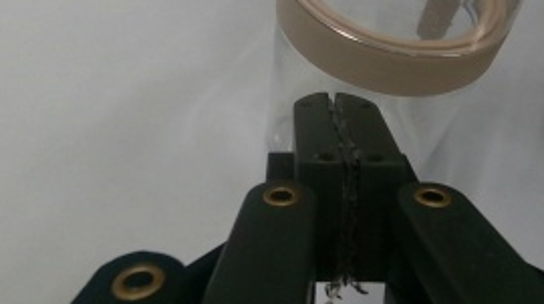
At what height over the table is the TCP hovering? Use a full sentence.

The tool tip's height over the table is 8.6cm.

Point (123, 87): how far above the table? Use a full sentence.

Point (123, 87) is 0.0cm above the table.

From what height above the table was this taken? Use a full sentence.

The camera is 17.6cm above the table.

